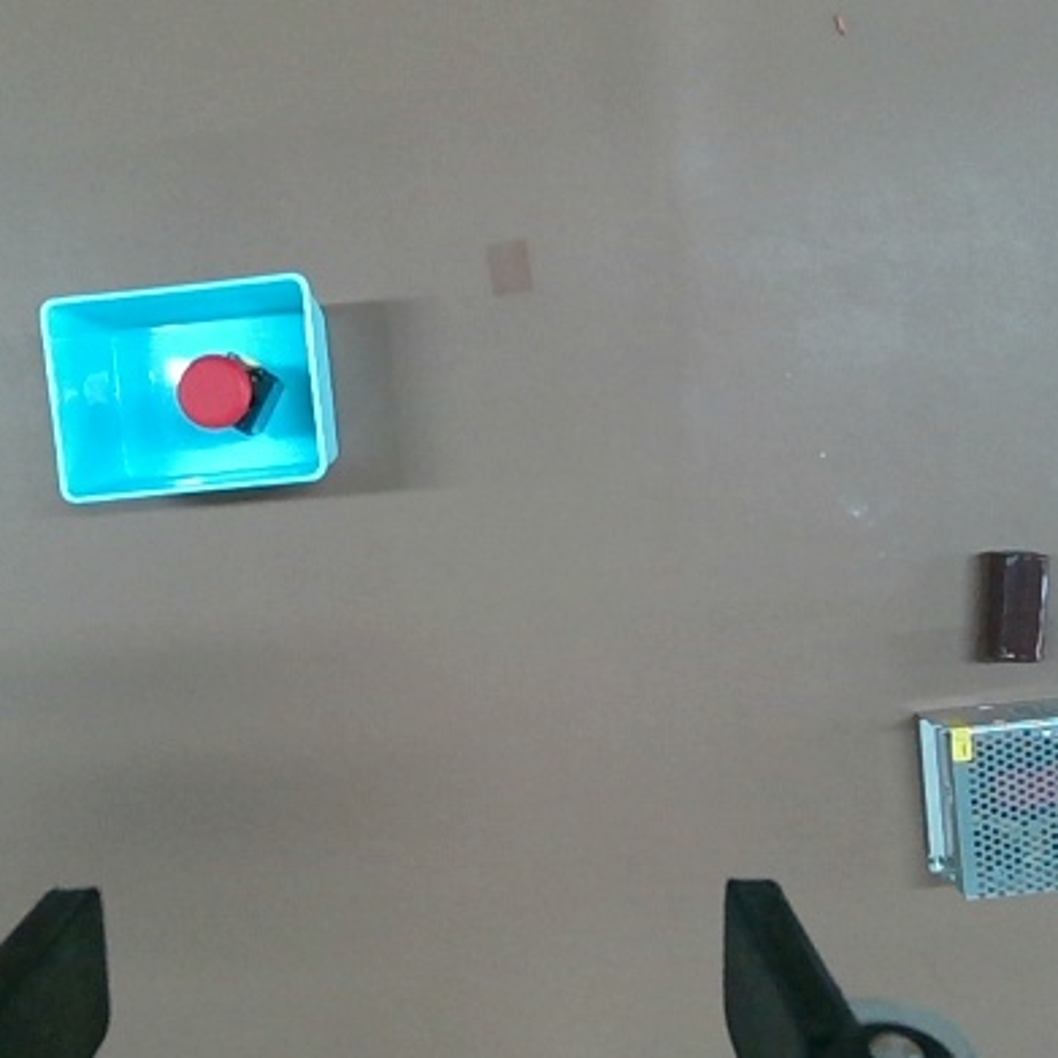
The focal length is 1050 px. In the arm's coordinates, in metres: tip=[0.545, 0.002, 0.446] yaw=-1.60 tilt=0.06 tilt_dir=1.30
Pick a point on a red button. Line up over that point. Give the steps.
Red button: at (217, 391)
Spot straight below the gripper: (516, 561)
Offset right in the picture ≈ -0.148 m
Offset up in the picture ≈ 0.099 m
Picture right, in the arm's axes = (cos(yaw), sin(yaw)) = (cos(-1.60), sin(-1.60)) = (-0.029, -1.000)
Picture up, in the arm's axes = (-sin(yaw), cos(yaw)) = (1.000, -0.029)
Move = offset right × picture right + offset up × picture up = -0.148 × (-0.029, -1.000) + 0.099 × (1.000, -0.029) = (0.103, 0.145) m
New position = tip + move = (0.545, 0.002) + (0.103, 0.145) = (0.648, 0.147) m
Length of the move = √(0.103² + 0.145²) = 0.178 m
Lined up before moving (within 0.02 m)? 0.178 ≥ 0.02, so no
